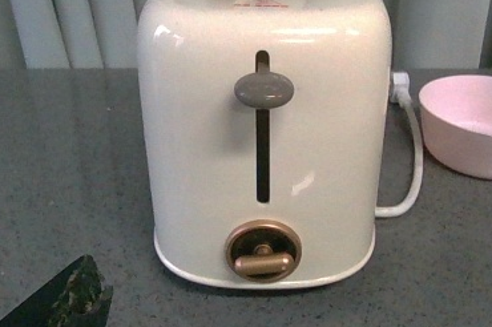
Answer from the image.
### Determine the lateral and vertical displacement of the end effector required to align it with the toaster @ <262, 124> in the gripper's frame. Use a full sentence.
To center the toaster @ <262, 124> on the tool axis, the gripper moves 1.0 centimeters left and 3.8 centimeters down.

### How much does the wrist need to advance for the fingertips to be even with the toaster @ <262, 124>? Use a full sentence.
The remaining forward travel before the fingers are even with the toaster @ <262, 124> is 13.2 centimeters.

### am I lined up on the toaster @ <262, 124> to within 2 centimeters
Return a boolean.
False

